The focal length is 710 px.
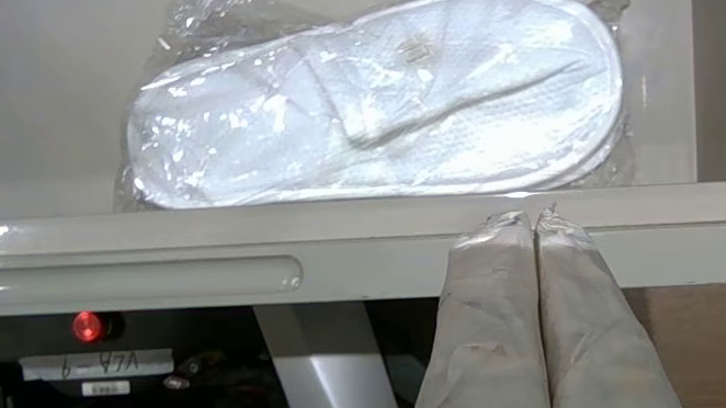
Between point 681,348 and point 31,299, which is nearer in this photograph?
point 31,299

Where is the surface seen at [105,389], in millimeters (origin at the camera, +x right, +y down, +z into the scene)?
(-210, 155, 604)

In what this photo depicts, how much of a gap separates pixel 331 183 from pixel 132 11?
166mm

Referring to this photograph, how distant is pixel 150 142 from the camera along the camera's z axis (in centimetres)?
40.4

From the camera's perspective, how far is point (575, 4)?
363 mm

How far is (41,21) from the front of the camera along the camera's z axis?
457 millimetres

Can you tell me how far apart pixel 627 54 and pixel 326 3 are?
0.575 feet

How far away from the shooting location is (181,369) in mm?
599

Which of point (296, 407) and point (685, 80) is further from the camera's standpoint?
point (296, 407)

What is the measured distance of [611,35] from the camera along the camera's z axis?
0.36m

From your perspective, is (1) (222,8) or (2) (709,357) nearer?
(1) (222,8)

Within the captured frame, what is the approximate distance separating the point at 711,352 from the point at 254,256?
676 mm

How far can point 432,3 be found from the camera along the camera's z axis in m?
0.38

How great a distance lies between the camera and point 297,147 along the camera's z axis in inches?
15.26

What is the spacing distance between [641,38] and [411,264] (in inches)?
10.00

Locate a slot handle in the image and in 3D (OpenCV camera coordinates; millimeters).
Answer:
(115, 280), at (-75, 24, 230)

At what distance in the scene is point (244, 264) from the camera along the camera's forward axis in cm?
22.2

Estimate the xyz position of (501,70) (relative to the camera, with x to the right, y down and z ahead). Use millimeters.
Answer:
(73, -68, 366)
